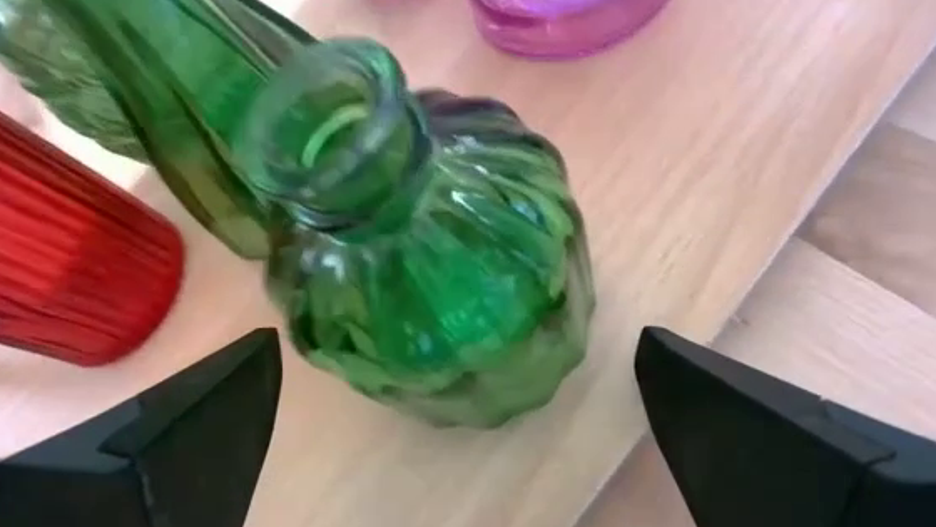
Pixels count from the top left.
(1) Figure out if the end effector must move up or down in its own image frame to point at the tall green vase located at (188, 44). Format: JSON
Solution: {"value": "up"}
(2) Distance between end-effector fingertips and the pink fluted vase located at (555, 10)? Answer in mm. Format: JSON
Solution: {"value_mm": 129}
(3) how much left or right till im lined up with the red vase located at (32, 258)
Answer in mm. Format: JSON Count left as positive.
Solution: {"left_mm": 138}
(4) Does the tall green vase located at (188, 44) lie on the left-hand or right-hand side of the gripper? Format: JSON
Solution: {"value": "left"}
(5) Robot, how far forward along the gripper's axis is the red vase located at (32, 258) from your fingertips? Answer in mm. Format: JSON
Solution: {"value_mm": 73}
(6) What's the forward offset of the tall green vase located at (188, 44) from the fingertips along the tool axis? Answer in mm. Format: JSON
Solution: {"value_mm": 50}
